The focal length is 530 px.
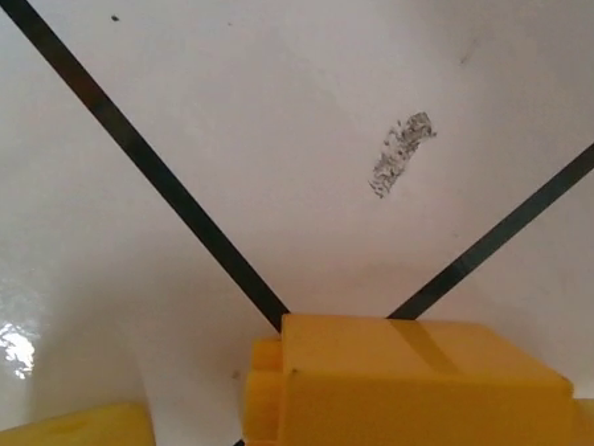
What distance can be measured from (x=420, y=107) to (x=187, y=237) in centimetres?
4.8

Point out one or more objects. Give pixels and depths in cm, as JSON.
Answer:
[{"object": "yellow brick", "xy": [406, 442], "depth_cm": 6.2}]

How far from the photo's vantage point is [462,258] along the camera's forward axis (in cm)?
9.6

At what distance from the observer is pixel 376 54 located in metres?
0.09

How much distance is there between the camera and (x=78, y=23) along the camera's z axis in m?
0.09

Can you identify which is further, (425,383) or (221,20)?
(221,20)

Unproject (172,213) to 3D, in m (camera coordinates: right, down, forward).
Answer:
(-0.021, -0.002, 0.093)

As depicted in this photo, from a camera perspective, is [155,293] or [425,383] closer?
[425,383]

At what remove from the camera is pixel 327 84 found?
9.3 cm

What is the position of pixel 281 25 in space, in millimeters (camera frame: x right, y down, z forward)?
(-3, -34, 93)

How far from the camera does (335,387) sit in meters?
0.06

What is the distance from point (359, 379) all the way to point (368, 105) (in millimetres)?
51

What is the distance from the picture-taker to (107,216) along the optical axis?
0.305 ft

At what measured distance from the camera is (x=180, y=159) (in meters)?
0.09

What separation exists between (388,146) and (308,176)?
0.051 feet

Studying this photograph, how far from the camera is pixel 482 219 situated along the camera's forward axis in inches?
3.76

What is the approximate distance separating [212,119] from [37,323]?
4.6 centimetres
